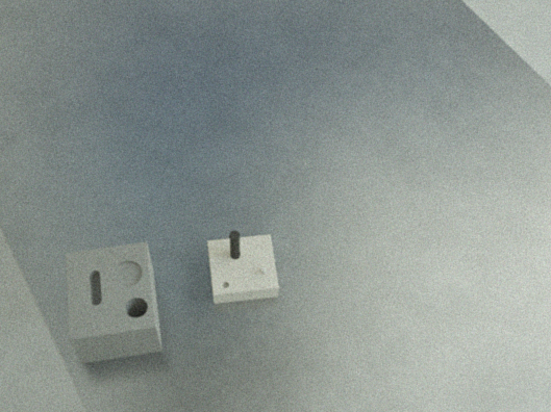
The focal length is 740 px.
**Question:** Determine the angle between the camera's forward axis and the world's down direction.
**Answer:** 34°

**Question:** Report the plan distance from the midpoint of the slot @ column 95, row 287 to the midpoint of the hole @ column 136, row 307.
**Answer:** 4.7 centimeters

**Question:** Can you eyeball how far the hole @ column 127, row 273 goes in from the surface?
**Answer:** 0.4 centimeters

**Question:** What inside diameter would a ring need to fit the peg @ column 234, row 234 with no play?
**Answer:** 1.1 centimeters

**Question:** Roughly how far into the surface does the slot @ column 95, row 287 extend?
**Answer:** 1.4 centimeters

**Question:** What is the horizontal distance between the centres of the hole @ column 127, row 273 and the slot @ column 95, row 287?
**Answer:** 3.4 centimeters

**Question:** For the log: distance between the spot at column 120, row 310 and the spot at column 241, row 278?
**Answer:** 13.5 centimeters

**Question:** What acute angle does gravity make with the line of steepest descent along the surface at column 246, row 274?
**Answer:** 90°

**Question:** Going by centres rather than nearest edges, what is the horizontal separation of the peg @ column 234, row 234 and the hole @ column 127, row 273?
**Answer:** 11.6 centimeters

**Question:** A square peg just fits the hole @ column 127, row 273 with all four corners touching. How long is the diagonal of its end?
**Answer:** 3.0 centimeters

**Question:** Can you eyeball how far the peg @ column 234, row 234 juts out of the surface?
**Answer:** 4.1 centimeters

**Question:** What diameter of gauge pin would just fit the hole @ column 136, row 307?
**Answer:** 2.2 centimeters

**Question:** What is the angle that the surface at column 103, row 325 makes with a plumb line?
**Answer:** 90°

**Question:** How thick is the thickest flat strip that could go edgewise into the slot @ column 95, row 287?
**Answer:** 1.1 centimeters

